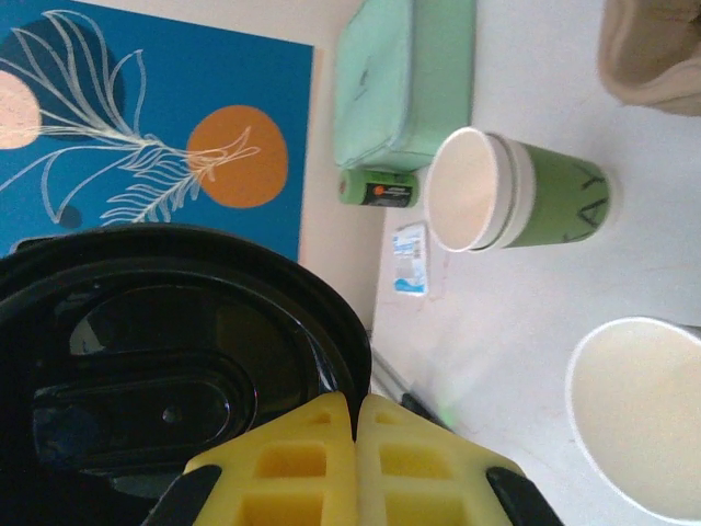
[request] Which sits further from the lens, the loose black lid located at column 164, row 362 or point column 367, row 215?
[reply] Point column 367, row 215.
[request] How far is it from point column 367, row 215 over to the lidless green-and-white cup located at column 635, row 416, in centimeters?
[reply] 58.9 cm.
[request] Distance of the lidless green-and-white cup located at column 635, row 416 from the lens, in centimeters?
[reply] 23.2 cm.
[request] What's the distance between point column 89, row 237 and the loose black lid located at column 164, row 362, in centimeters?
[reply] 3.4 cm.
